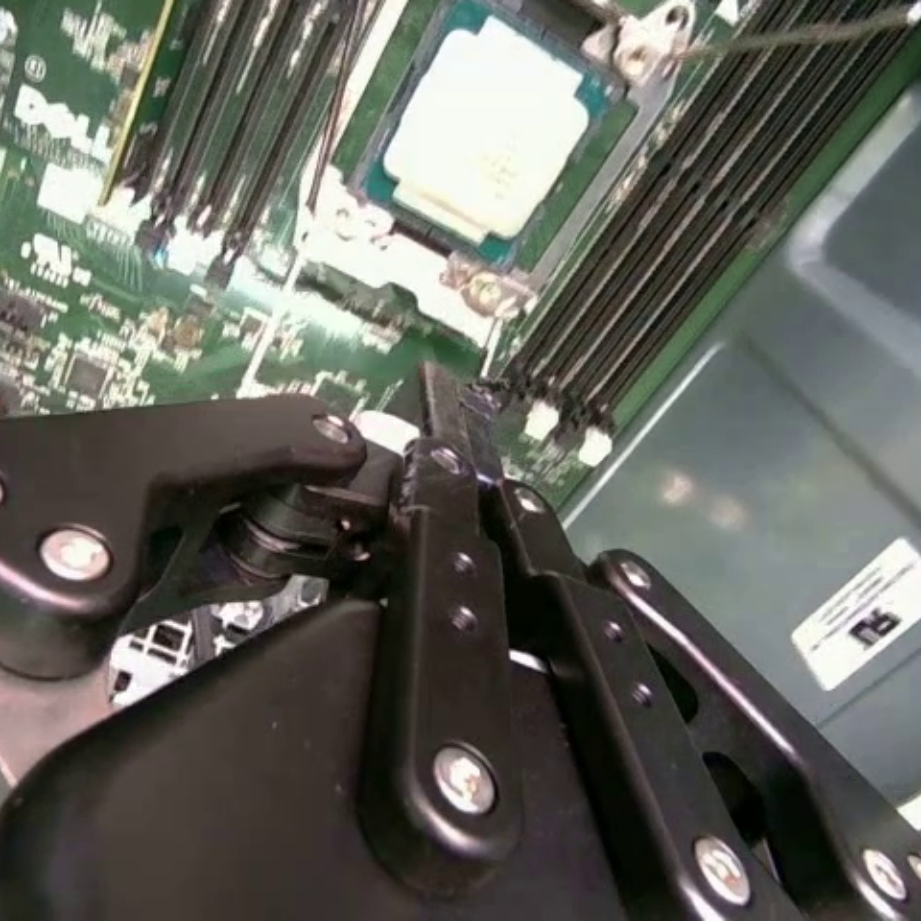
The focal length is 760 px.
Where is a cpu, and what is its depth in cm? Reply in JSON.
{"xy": [488, 125], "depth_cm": 19.4}
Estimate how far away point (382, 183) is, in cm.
20.4
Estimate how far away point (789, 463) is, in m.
0.182
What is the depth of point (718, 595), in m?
0.186
